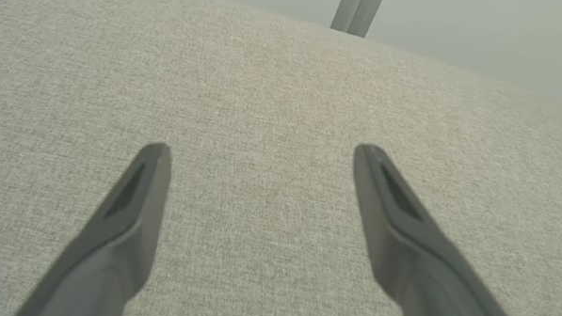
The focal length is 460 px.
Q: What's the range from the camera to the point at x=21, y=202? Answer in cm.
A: That's 18.7 centimetres.
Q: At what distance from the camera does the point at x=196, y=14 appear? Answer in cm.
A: The depth is 37.3 centimetres.
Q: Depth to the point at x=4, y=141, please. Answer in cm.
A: Looks like 20.6 centimetres.
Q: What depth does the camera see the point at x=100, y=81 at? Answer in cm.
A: Depth: 26.1 centimetres.
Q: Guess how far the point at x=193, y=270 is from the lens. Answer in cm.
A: The camera is 19.3 centimetres from the point at x=193, y=270.
